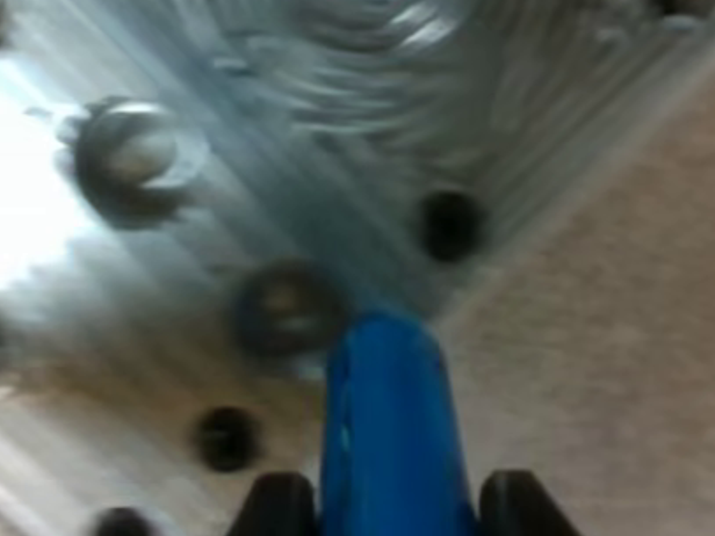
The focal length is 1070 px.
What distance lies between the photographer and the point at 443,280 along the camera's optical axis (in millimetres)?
156

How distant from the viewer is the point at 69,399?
15.1 cm

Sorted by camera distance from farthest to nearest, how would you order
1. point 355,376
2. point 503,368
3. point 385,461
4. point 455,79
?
point 503,368 > point 455,79 > point 355,376 > point 385,461

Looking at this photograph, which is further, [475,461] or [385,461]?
[475,461]

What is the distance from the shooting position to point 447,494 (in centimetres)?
10.2

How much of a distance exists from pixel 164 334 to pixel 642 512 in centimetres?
13.2

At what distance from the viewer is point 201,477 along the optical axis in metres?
0.157

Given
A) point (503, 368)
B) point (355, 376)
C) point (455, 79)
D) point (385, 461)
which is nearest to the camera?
point (385, 461)

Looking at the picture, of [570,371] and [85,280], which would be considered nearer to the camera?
[85,280]

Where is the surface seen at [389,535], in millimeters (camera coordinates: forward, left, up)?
(94, -3, -23)

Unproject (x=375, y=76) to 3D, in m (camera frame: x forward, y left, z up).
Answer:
(0.148, -0.002, 0.027)

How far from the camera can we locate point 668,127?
0.715ft

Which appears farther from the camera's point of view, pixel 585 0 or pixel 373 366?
pixel 585 0

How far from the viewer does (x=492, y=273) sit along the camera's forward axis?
158 mm

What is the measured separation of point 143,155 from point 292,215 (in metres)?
0.022

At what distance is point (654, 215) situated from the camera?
0.728 feet

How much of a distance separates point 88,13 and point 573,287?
0.399 feet

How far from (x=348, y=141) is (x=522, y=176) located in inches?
1.03

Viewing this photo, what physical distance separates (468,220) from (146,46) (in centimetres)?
5.1

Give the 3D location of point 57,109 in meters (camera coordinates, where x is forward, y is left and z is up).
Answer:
(0.141, 0.040, 0.021)

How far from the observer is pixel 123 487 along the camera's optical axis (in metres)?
0.156

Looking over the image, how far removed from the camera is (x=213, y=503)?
15.9 centimetres
